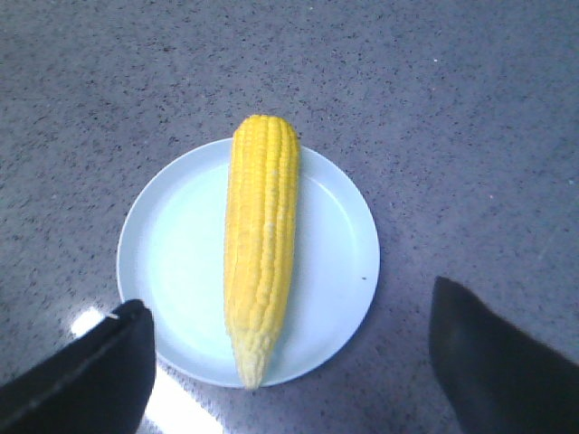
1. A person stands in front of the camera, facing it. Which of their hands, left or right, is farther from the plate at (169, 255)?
left
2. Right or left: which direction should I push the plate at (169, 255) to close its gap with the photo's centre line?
right
